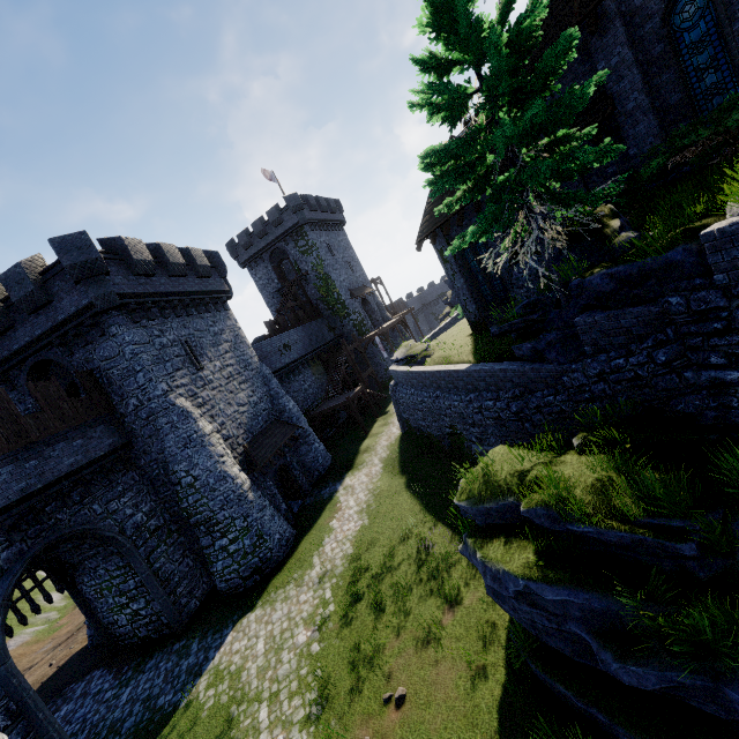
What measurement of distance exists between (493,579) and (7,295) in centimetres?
2179

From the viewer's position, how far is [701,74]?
1063 cm

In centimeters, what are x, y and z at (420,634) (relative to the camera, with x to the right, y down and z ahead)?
(144, 745, 1039)

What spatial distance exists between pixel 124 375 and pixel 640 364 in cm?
1916

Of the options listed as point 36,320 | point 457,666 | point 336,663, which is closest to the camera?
point 457,666

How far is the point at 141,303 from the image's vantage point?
57.8ft

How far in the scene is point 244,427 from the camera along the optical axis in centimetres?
2119

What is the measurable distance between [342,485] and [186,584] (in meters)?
9.17

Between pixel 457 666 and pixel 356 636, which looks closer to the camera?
pixel 457 666

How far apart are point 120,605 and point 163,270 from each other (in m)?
16.2

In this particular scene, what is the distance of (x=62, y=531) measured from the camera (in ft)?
45.1

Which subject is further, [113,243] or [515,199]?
[113,243]

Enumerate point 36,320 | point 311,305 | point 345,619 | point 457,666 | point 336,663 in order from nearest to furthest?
1. point 457,666
2. point 336,663
3. point 345,619
4. point 36,320
5. point 311,305

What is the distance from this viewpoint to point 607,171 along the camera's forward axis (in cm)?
1392

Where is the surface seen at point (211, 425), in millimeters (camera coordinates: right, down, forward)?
(-8025, 2851, 18812)

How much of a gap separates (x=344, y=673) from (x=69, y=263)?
17.8 meters

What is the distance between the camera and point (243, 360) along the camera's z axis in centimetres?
2414

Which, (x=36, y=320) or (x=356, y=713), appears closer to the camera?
(x=356, y=713)

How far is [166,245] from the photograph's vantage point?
20203mm

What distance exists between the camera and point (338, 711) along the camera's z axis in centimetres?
943

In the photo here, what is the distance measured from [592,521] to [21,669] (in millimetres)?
31815

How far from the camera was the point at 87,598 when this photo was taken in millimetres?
16859

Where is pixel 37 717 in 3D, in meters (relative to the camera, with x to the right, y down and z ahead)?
(-9.98, 10.47, 11.11)
